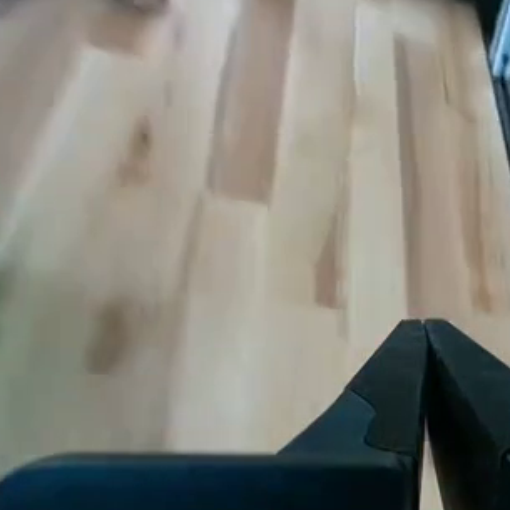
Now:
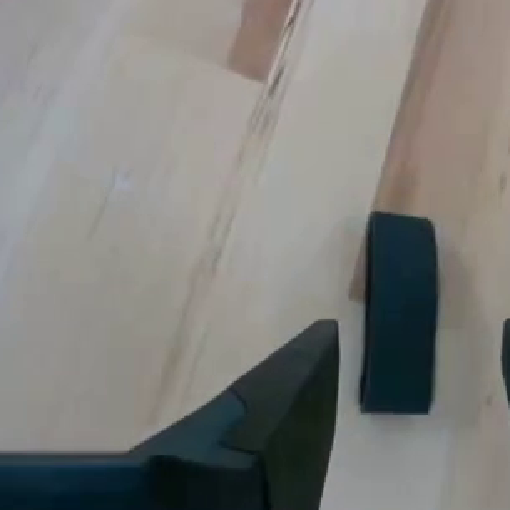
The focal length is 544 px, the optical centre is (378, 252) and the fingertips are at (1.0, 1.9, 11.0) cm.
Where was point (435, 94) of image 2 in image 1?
[424, 290]
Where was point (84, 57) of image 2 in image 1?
[248, 316]
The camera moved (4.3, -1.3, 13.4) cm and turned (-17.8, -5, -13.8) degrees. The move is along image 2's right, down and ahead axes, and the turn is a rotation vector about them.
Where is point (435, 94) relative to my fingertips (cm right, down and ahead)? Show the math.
In image 1: (424, 290)
Lens distortion: small
With the camera's turn undone = (424, 290) rotated by (17.8, 5, 13.8) degrees = (484, 136)
Disparity in x = 484 - 435 = 49 px
Pixels from centre = 484 - 378 = 106 px
Depth = (focal length · move right - pixels from centre · move ahead) / disparity = (544 · 4.3 - 106 · 13.4) / 49 = (2339.2 - 1420.4) / 49 = 918.8 / 49 = 18.8 cm
Right of the camera = (x - centre x) · depth / focal length = (435 - 378) · 18.8 / 544 = 2.0 cm
Down from the camera = (y - centre y) · depth / focal length = (94 - 252) · 18.8 / 544 = -5.5 cm
Offset = (right, down, depth) - fingertips = (2.0, -5.5, 18.8) - (1.0, 1.9, 11.0) = (1.0, -7.4, 7.8) cm
Is that point where the fingertips would close? no
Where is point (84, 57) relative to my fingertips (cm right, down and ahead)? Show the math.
In image 1: (248, 316)
Lens distortion: small
With the camera's turn undone = (248, 316) rotated by (17.8, 5, 13.8) degrees = (304, 120)
Disparity in x = 304 - 84 = 220 px
Pixels from centre = 304 - 378 = -74 px
Depth = (focal length · move right - pixels from centre · move ahead) / disparity = (544 · 4.3 - (-74) · 13.4) / 220 = (2339.2 - (-991.6)) / 220 = 3330.8 / 220 = 15.1 cm
Right of the camera ≈ -8.3 cm
Down from the camera ≈ -5.5 cm
Offset = (right, down, depth) - fingertips = (-8.3, -5.5, 15.1) - (1.0, 1.9, 11.0) = (-9.3, -7.4, 4.1) cm
Is that point where the fingertips would close? no
